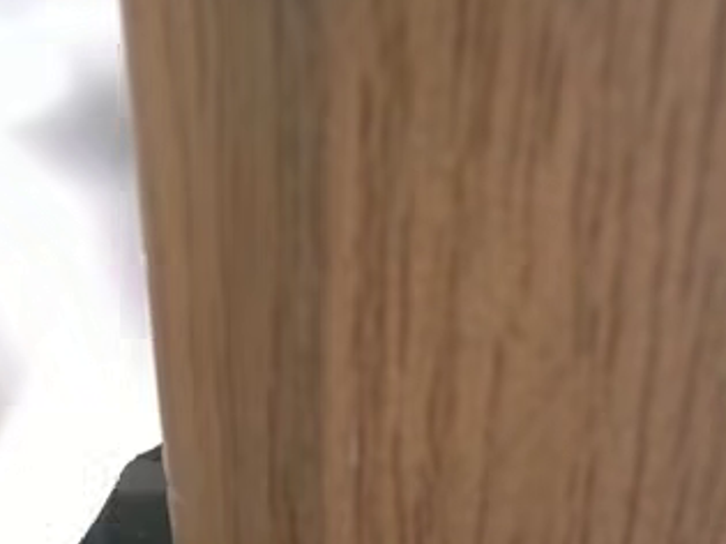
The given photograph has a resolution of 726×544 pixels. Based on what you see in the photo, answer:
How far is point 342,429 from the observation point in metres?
0.052

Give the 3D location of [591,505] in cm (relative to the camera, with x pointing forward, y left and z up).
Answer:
(5.5, -1.4, -1.4)

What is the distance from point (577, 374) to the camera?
0.053 m

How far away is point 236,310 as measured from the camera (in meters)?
0.052

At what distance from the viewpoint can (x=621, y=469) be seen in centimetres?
5.5

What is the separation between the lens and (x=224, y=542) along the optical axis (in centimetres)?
5.5

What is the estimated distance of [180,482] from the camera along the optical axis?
0.056 m

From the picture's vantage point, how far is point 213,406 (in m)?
0.053

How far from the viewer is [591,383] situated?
0.053 metres

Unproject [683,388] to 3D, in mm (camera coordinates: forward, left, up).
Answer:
(55, -19, -7)

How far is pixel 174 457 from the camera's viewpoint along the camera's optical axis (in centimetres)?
5.6
